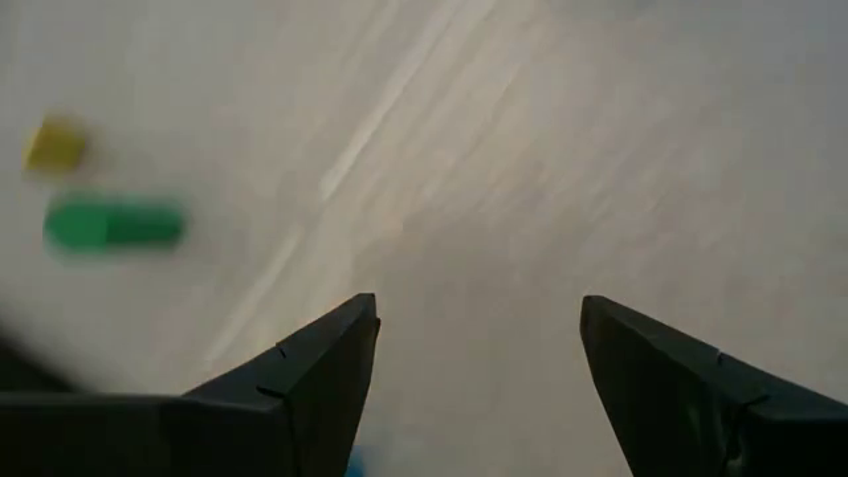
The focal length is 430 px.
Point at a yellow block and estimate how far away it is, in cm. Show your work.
Location: (56, 143)
Edge pixels: (52, 172), (59, 115)
Apparent size = sqrt((59 - 52)^2 + (172 - 115)^2) = 57 px
True size: about 3.4 cm
Depth = focal length * true size / apparent size = 430 * 3.4 / 57 = 25.6 cm
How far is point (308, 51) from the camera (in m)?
0.246
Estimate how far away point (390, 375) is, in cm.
25.4
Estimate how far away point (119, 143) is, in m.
0.246
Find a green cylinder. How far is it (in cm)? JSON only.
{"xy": [113, 221], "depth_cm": 20.3}
